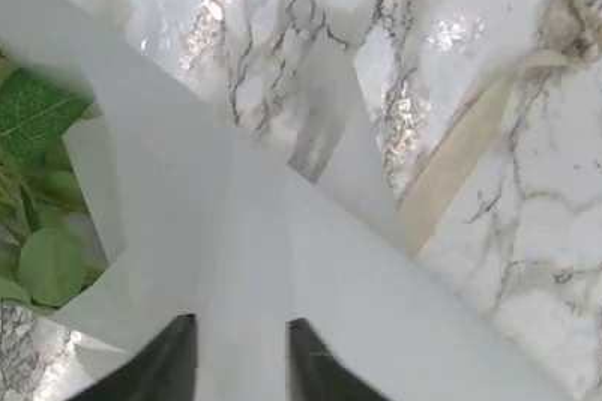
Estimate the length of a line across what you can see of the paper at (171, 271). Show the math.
Physical size ~ 13.2 cm
Opposite edges: (112, 343), (271, 153)
Size in the image = sqrt((271 - 112)**2 + (343 - 153)**2) = 248 px
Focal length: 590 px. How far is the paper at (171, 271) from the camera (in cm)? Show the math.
Depth = focal length * physical size / size in the image = 590 * 13.2 / 248 = 31.4 cm
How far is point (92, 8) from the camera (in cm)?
29.4
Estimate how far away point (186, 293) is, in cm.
31.2
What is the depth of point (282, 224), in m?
0.31
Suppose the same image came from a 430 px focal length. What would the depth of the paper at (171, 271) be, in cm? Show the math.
Depth = focal length * physical size / size in the image = 430 * 13.2 / 248 = 22.9 cm
